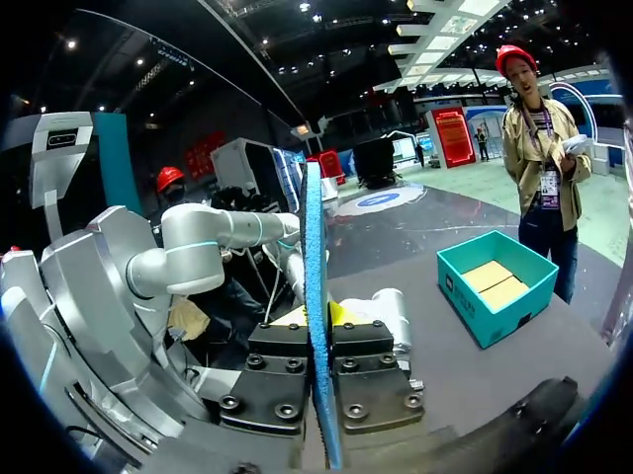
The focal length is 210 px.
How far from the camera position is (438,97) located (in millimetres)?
6247

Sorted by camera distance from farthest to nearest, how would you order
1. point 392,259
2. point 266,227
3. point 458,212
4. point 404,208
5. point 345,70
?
point 345,70 → point 404,208 → point 458,212 → point 392,259 → point 266,227

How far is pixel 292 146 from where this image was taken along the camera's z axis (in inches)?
311.29

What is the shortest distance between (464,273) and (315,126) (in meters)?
8.091

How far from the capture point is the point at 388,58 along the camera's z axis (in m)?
5.327

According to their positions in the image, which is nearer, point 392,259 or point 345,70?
point 392,259

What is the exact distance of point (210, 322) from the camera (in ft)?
5.781

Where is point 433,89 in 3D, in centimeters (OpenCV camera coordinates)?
(459.7, -564.5, 626.7)

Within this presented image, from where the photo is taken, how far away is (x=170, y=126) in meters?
5.312

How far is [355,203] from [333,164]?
94.77 inches

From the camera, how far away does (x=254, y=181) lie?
5045mm

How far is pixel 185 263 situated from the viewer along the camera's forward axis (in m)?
0.339

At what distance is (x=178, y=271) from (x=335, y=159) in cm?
786.6

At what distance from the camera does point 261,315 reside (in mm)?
1561

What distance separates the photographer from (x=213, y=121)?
5979mm

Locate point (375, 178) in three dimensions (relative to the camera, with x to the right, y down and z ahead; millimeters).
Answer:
(1963, -1784, 7280)

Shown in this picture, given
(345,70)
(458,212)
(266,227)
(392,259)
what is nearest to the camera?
(266,227)

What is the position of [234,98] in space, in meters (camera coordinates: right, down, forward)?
(-3.214, -4.829, 6.272)

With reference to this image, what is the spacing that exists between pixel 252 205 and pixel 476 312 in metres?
2.396

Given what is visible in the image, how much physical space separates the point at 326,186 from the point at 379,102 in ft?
12.900

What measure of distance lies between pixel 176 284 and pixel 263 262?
6.623 ft

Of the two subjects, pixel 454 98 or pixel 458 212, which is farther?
pixel 454 98
